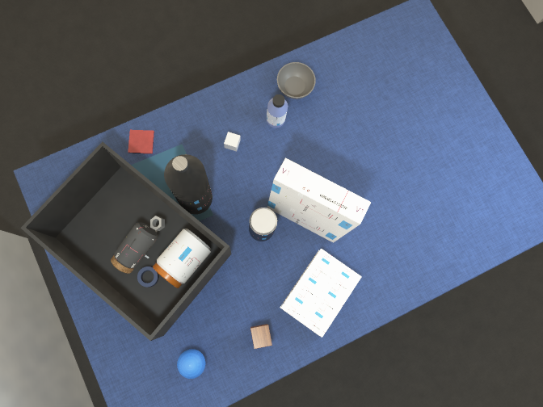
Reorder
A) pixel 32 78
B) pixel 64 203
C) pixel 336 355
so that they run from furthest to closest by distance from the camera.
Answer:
pixel 32 78 > pixel 336 355 > pixel 64 203

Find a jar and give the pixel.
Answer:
[182,258]

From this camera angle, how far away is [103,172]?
116.5 centimetres

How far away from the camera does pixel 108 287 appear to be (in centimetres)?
113.2

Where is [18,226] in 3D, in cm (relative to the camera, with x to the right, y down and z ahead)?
(-97.3, 8.8, 178.8)

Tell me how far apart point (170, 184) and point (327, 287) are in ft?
1.527

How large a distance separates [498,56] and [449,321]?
1.147 m

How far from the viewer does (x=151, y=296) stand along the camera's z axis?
1170mm

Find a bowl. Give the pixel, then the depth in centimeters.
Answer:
(296, 80), 131.3 centimeters

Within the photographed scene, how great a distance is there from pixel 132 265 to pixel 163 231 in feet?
0.399

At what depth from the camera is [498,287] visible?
6.056 ft

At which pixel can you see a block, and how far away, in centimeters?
[261, 336], 111.1 centimeters

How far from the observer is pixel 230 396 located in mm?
1136

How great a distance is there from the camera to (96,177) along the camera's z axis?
3.783 ft

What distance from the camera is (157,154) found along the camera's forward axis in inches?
49.18

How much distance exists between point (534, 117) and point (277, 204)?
4.701ft

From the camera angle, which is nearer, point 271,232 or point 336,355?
point 271,232

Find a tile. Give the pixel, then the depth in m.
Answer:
[141,141], 1.248 m

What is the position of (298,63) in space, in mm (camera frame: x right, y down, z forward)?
(73, -381, 1287)

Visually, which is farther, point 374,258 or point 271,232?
point 374,258

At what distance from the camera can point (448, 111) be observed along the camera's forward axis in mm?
1324
